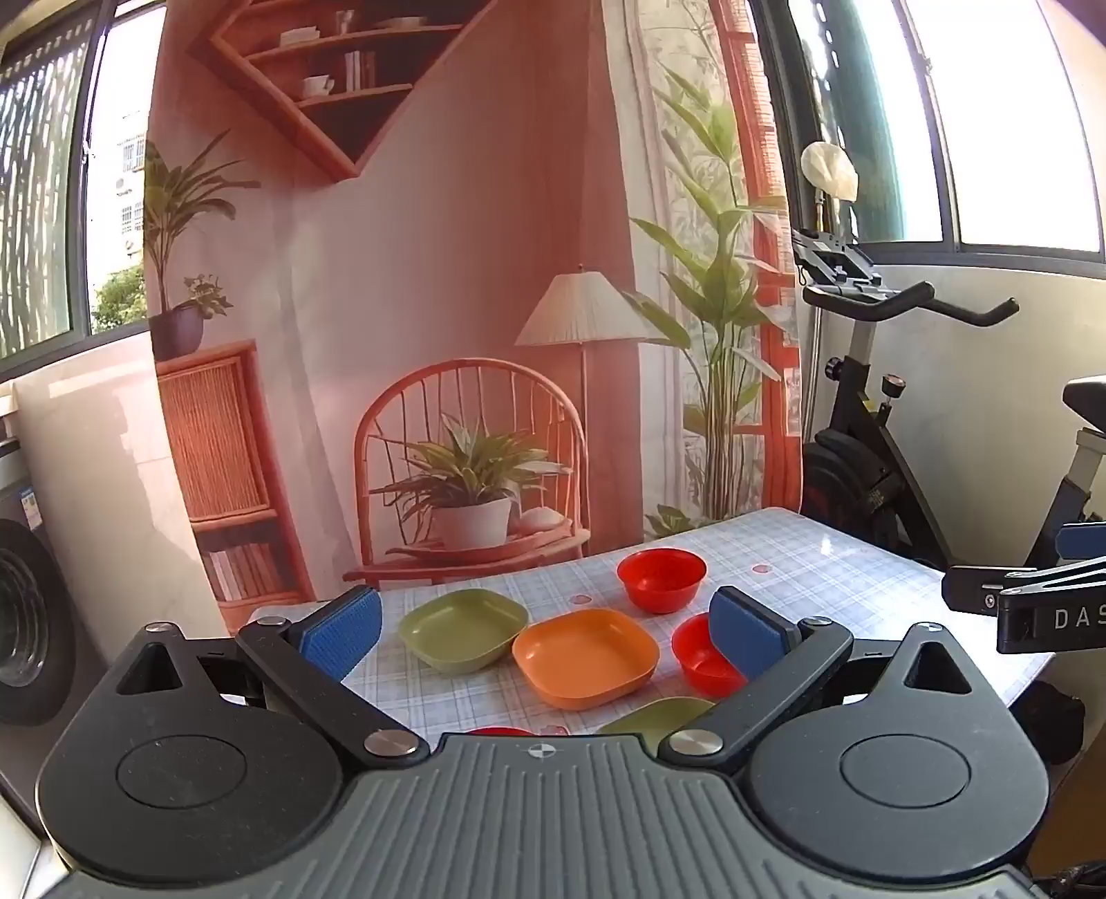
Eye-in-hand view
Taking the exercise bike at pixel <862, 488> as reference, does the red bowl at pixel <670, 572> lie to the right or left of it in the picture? Left.
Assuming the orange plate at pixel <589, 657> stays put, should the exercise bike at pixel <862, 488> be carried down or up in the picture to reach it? Down.
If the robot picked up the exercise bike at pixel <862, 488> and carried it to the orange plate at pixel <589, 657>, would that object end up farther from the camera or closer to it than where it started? Closer.
